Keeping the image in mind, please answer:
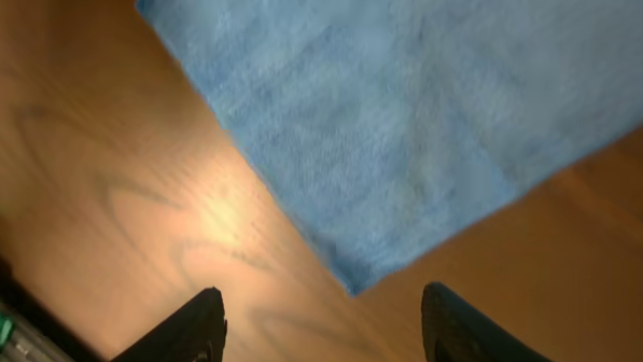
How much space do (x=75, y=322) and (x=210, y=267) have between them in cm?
17.7

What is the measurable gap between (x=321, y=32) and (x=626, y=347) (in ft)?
1.03

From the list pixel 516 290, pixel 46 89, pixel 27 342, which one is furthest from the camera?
pixel 27 342

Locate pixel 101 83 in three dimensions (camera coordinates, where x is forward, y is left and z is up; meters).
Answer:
(0.310, 0.198, 0.088)

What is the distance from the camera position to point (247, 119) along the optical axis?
0.28 meters

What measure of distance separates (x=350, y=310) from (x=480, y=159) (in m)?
0.16

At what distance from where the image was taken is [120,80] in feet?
1.00

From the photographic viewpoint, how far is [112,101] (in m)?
0.31

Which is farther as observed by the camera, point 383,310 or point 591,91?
point 383,310

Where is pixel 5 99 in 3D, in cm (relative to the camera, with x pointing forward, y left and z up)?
(33.6, 31.1, 8.0)

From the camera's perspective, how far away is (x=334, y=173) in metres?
0.28

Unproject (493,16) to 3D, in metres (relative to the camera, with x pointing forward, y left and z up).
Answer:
(0.237, -0.116, 0.111)

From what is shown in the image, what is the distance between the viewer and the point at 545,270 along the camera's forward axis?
25.2 centimetres

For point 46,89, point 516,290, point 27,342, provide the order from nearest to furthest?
point 516,290 < point 46,89 < point 27,342

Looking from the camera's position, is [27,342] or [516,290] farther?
[27,342]

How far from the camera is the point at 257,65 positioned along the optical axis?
0.28m

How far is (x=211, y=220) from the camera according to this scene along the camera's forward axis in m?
0.30

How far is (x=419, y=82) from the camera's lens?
252 mm

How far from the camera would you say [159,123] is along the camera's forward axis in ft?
0.99

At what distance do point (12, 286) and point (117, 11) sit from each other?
31.1 centimetres

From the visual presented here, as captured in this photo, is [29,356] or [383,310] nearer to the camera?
[383,310]

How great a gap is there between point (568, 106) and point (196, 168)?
0.931ft

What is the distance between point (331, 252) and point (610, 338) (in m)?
0.21
